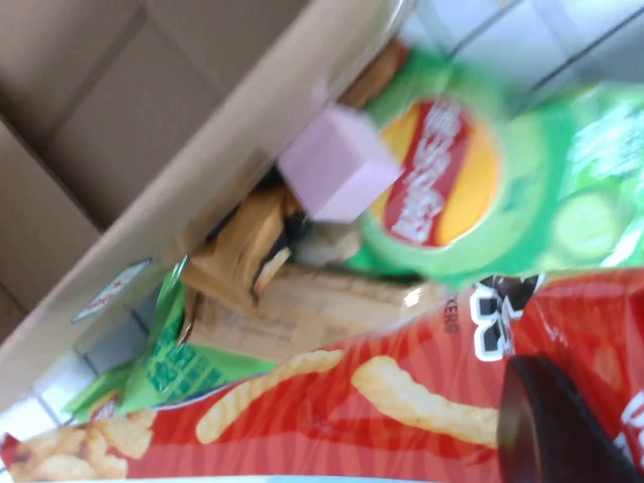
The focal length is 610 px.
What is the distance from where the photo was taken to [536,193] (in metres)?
0.284

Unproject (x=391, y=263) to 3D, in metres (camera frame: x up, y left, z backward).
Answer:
(-0.007, -0.037, -0.305)

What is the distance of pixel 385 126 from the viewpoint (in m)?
0.299

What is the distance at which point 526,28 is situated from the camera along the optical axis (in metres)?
0.302

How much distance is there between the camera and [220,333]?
0.328 m

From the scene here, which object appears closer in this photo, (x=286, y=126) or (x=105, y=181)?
(x=286, y=126)

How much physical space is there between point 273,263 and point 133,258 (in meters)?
0.085

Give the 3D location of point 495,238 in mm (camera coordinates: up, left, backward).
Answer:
(5, -84, -290)

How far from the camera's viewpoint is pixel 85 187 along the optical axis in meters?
0.342

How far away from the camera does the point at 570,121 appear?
0.926 feet

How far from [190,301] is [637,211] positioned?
0.737 feet

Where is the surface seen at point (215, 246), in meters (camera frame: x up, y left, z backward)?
(0.002, 0.053, -0.313)

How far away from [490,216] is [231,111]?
14.9 cm

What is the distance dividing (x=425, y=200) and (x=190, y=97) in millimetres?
133

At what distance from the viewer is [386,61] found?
29.4 centimetres

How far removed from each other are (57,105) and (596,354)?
317 mm

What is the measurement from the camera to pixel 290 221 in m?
0.309

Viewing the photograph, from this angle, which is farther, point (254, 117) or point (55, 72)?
point (55, 72)

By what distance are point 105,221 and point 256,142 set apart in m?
0.144

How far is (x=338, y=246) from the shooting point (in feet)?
1.016
